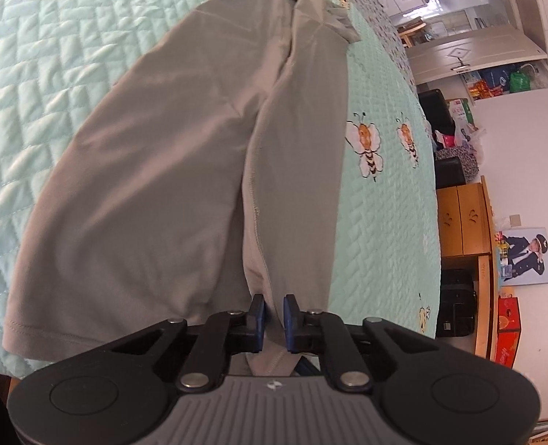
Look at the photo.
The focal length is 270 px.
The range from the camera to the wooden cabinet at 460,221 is 122.6 centimetres.
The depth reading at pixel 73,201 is 10.5 centimetres.
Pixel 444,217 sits 130.0 centimetres from the camera.
